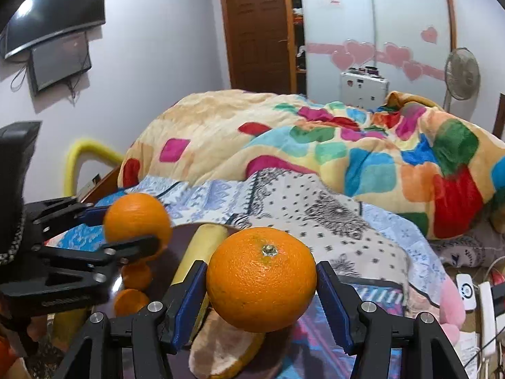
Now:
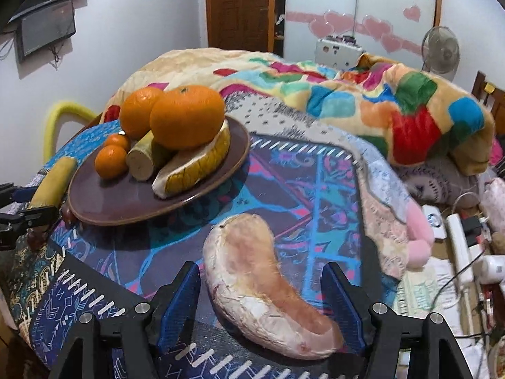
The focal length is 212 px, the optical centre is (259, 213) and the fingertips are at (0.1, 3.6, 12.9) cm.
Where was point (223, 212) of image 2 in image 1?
out of view
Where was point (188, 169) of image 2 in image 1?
[232, 368]
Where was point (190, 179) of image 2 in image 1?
[233, 374]
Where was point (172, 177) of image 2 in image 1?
[214, 377]
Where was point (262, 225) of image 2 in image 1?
out of view
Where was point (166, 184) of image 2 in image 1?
[207, 378]
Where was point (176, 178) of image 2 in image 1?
[218, 378]
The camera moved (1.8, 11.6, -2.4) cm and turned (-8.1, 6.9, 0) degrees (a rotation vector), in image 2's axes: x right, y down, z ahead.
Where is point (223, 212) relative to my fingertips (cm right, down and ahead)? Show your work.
In image 1: out of view, so can't triangulate
Depth ≈ 15.6 cm
Right of the camera = (x − centre x) × depth / focal length = (223 − 259) × 15.6 / 212 = -2.6 cm
Down from the camera = (y − centre y) × depth / focal length = (212 − 213) × 15.6 / 212 = -0.1 cm
Offset = (right, down, depth) − fingertips = (-2.6, -0.1, 15.6) − (0.1, 3.6, 12.9) = (-2.7, -3.7, 2.7) cm
Between the fingers? no
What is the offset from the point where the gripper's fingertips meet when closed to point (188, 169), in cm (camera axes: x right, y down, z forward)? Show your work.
In image 1: (232, 368)
Lens distortion: too large to triangulate
Depth ≈ 14.4 cm
Right of the camera ≈ -5.1 cm
Down from the camera ≈ -3.2 cm
Offset = (right, down, depth) − fingertips = (-5.1, -3.2, 14.4) − (0.1, 3.6, 12.9) = (-5.2, -6.8, 1.5) cm
Between the fingers? no
